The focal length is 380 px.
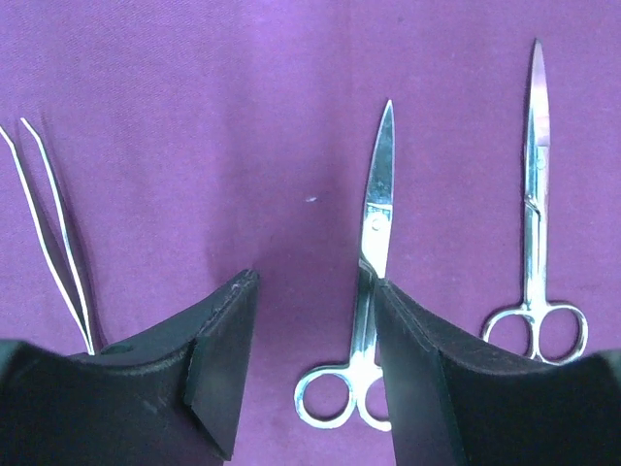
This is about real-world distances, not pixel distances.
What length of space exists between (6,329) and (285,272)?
0.359 ft

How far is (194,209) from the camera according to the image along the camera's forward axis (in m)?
0.144

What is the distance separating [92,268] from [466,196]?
0.492 ft

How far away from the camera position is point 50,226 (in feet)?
0.460

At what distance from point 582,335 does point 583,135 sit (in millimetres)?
87

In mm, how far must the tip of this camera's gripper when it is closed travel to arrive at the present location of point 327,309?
13

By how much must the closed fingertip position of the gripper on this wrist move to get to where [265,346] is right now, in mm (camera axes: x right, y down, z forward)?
(-20, 26, 5)

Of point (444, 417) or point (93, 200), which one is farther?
point (93, 200)

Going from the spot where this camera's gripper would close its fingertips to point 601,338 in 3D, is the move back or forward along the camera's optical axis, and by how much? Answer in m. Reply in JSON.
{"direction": "forward", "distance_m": 0.019}

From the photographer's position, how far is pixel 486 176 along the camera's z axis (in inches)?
6.05

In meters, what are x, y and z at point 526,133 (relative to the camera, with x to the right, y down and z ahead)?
(0.085, -0.042, 0.152)

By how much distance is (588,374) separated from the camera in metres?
0.036

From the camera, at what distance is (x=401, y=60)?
0.473 feet

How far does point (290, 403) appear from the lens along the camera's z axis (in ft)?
0.521

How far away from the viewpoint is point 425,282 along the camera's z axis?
15.7cm

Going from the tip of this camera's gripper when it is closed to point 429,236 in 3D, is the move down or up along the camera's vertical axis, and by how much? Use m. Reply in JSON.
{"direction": "up", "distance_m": 0.019}

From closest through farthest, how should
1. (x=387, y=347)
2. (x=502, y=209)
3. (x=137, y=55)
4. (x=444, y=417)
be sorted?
(x=444, y=417)
(x=387, y=347)
(x=137, y=55)
(x=502, y=209)

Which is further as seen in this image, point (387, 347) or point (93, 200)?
point (93, 200)

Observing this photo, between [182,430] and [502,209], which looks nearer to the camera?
[182,430]

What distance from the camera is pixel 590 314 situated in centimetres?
16.6

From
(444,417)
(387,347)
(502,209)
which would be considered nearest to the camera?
(444,417)

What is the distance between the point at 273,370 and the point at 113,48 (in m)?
0.136

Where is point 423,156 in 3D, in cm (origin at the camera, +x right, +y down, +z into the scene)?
(4.2, -3.2, 15.0)

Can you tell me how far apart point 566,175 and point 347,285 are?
0.102 metres

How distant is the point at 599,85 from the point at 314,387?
0.560 feet

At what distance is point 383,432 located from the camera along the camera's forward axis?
6.48 inches

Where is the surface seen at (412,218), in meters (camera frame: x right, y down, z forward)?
(0.039, -0.007, 0.153)
